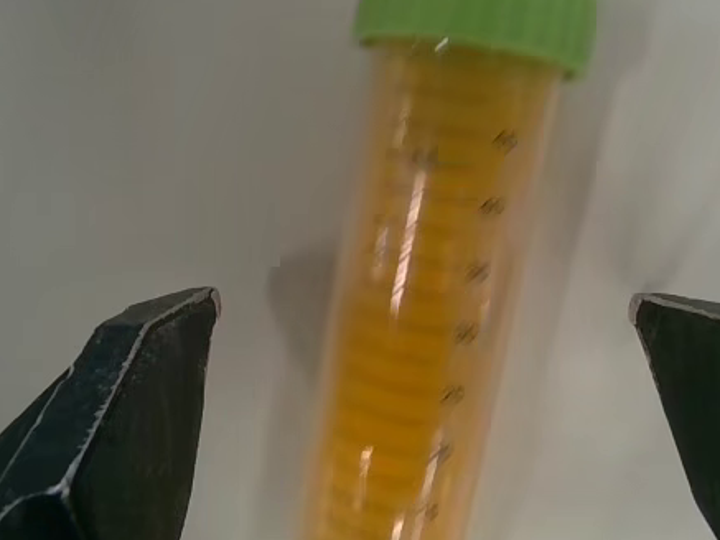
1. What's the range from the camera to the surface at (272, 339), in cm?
About 13cm
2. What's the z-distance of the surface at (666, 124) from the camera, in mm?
About 112mm
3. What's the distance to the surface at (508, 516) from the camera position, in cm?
About 12cm
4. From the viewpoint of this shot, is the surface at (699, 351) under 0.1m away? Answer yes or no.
Yes
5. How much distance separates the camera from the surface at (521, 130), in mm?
About 99mm
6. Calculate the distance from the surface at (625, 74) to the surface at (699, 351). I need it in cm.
About 5cm
